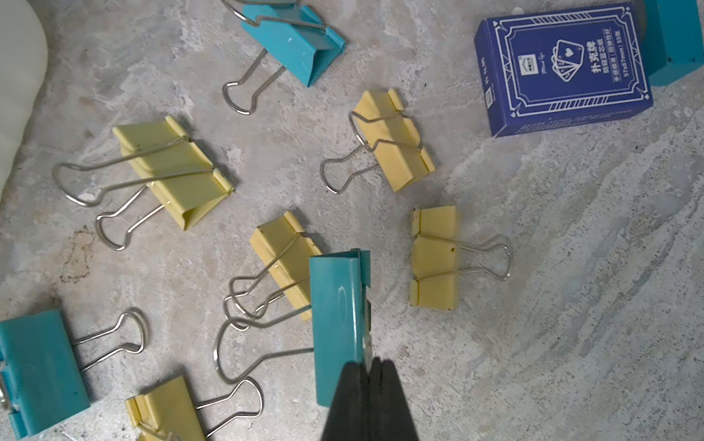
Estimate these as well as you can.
Find the depth of the point at (205, 280).

7.4 inches.

Guess how far the point at (41, 145) is from the lens.

7.7 inches.

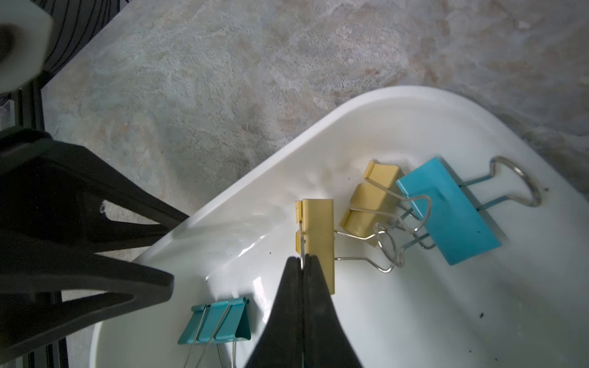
Find the depth of the point at (308, 271).

3.1 inches.

Guess how far the yellow binder clip @ (318, 229) is from the lens.

4.2 inches.

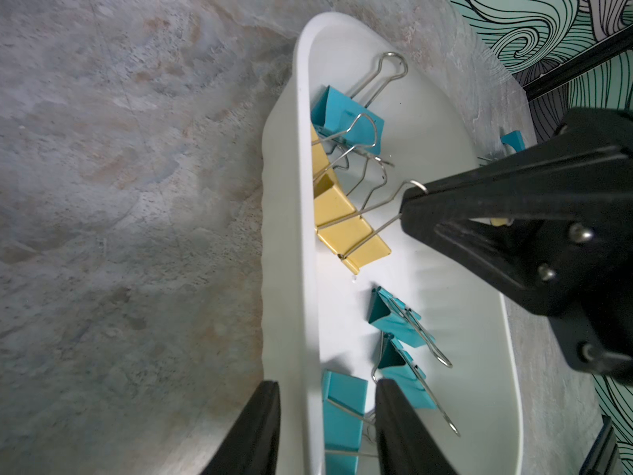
Find the depth of the yellow binder clip @ (357, 242).

6.8 inches.

Guess how far the teal clip @ (345, 411) is from the lens.

5.4 inches.

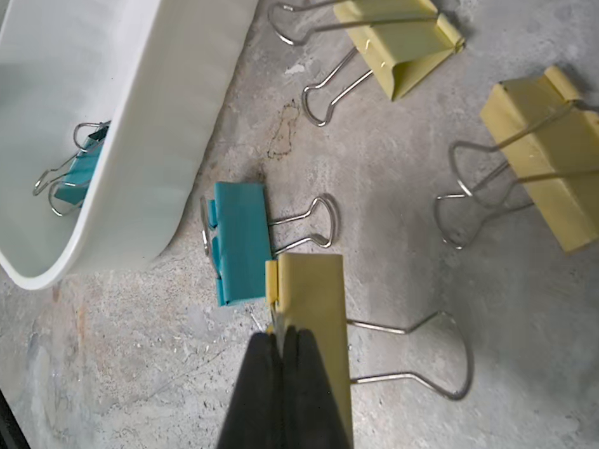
Find the depth of the point at (302, 418).

2.7 inches.

Guess how far the point at (261, 229) is from the lens.

7.8 inches.

